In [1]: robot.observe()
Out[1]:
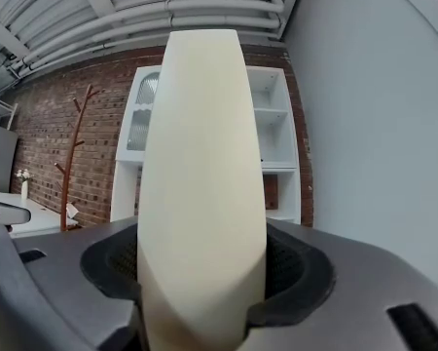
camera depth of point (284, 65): 1128 mm
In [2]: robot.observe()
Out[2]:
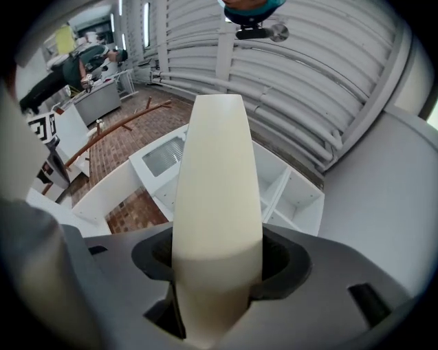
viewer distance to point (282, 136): 1023 mm
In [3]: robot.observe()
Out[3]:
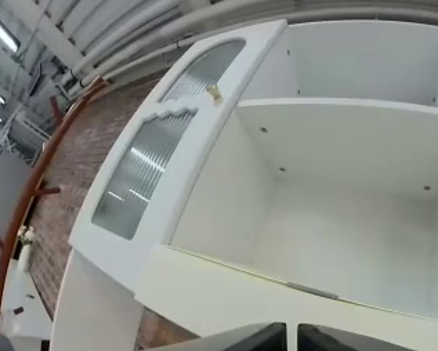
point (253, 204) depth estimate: 434 mm
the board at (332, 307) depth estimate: 132 mm
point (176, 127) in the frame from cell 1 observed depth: 73 mm
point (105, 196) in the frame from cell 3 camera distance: 418 mm
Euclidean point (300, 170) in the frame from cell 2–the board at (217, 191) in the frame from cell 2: 1296 mm
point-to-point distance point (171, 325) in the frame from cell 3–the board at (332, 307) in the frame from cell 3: 569 mm
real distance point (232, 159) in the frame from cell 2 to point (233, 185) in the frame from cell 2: 25 mm
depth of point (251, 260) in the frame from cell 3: 436 mm
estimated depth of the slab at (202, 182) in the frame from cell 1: 68 mm
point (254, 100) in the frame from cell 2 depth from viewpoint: 1023 mm
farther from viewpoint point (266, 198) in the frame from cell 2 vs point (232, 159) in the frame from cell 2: point (266, 198) in the frame from cell 2
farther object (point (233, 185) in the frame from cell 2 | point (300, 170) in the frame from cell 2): point (300, 170) in the frame from cell 2
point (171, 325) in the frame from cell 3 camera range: 536 mm
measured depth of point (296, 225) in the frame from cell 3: 431 mm
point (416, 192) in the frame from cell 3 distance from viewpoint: 293 mm
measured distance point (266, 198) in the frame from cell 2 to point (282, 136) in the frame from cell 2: 881 mm
